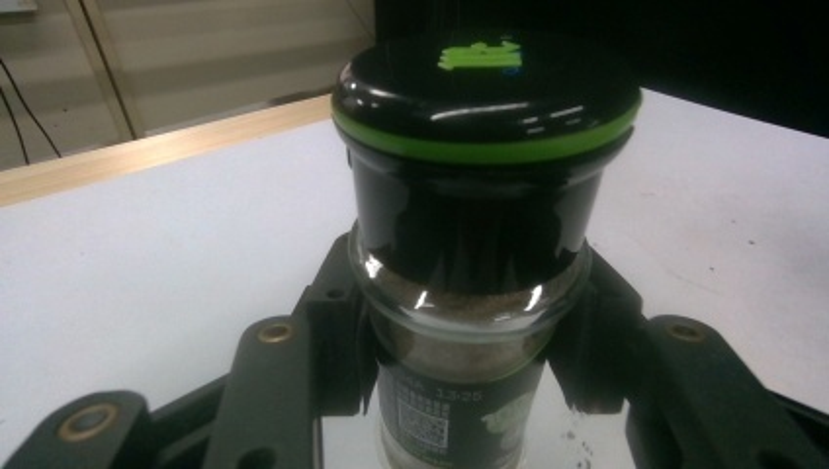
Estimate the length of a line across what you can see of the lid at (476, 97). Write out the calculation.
True span ≈ 3.7 cm
Edges: (333, 97), (640, 97)
Span in the image = 640 - 333 = 307 px
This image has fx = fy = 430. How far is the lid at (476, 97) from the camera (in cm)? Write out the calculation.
Distance = focal length * true span / span in the image = 430 * 3.7 / 307 = 5.2 cm
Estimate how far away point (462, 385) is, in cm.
7.1
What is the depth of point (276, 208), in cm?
26.4
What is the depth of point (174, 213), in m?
0.254
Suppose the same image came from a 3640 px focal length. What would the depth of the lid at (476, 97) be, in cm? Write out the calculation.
Distance = focal length * true span / span in the image = 3640 * 3.7 / 307 = 43.9 cm
